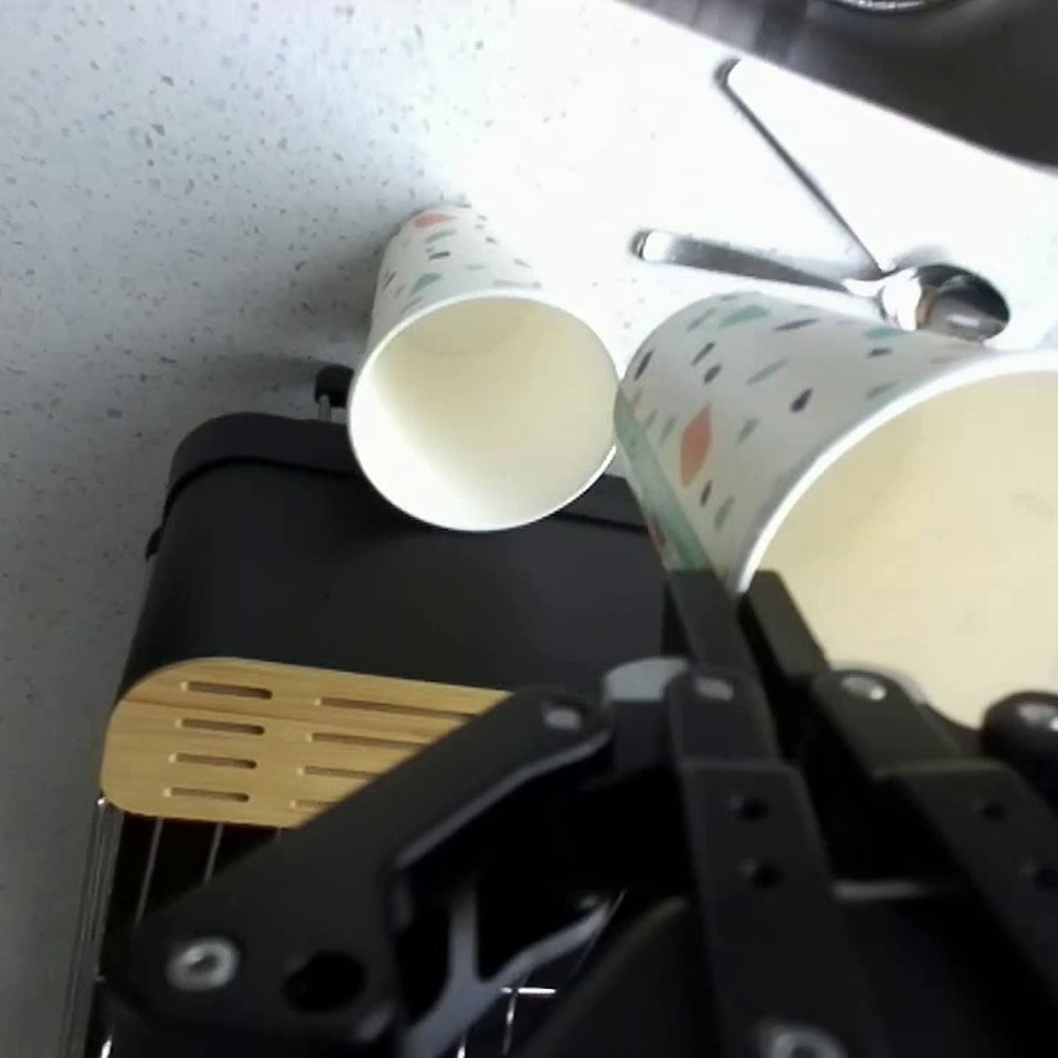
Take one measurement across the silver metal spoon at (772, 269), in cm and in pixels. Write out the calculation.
True size ~ 16.0 cm
Opposite edges: (632, 245), (1008, 311)
Apparent size = sqrt((1008 - 632)**2 + (311 - 245)**2) = 382 px
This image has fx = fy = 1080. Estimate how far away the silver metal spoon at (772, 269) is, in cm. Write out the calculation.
Distance = focal length * true size / apparent size = 1080 * 16.0 / 382 = 45.2 cm
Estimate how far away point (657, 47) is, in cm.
38.8
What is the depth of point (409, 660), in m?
0.298
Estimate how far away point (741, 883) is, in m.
0.087
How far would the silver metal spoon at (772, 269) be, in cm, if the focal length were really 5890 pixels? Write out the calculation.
Distance = focal length * true size / apparent size = 5890 * 16.0 / 382 = 246.7 cm
